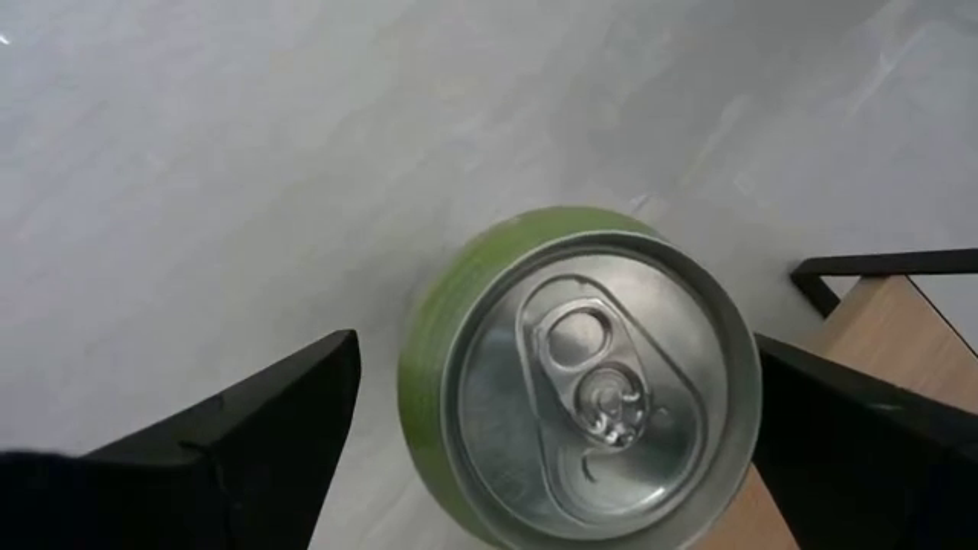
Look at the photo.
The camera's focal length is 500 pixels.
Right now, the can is 1.0 inches from the gripper tips.
